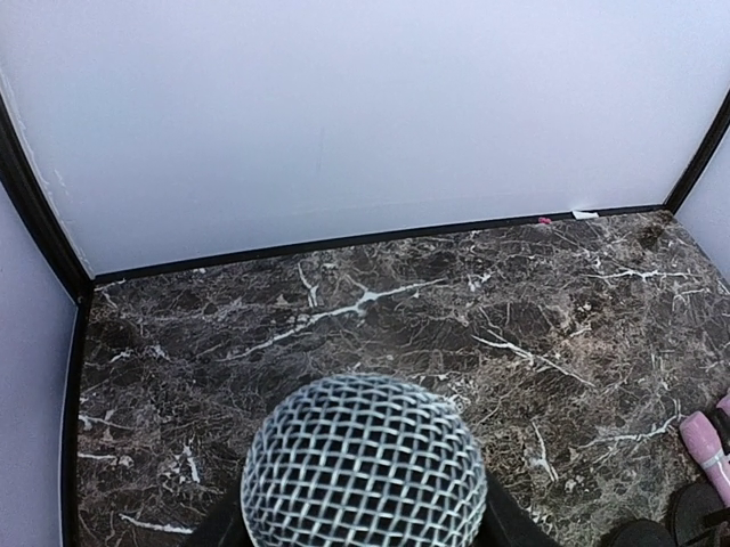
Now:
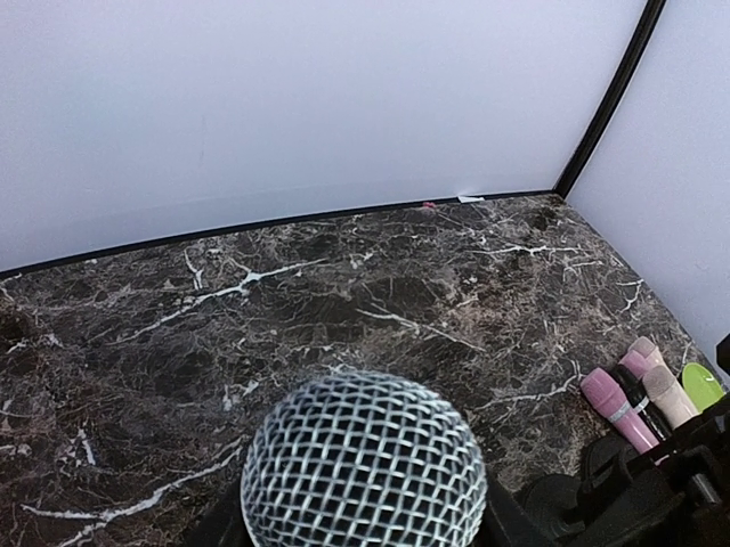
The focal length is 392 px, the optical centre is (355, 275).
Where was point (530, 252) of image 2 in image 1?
[643, 277]
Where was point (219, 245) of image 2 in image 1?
[334, 260]
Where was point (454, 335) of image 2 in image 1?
[566, 368]
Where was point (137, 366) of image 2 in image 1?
[248, 385]
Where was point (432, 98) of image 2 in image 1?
[555, 112]
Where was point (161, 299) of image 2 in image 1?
[274, 315]
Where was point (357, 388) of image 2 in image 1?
on the gripper
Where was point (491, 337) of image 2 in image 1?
[600, 371]
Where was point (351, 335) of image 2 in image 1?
[467, 364]
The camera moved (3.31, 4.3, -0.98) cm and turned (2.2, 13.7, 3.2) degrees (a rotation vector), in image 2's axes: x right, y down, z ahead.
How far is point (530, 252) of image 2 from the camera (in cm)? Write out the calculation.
In image 1: (643, 277)
Lens distortion: too large to triangulate
Depth ≈ 64.1 cm
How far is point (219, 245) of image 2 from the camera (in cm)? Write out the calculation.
In image 1: (334, 260)
Lens distortion: small
Corrected for the turn = (334, 260) rotated by (-2.2, -13.7, -3.2) degrees = (237, 279)
Disparity in y = 279 - 245 = 34 px
Pixels from centre = 279 - 275 = 4 px
Depth = (focal length × move down - pixels from centre × move ahead) / disparity = (392 × 4.3 - 4 × (-0.98)) / 34 = (1685.6 - (-3.92)) / 34 = 1689.52 / 34 = 49.7 cm
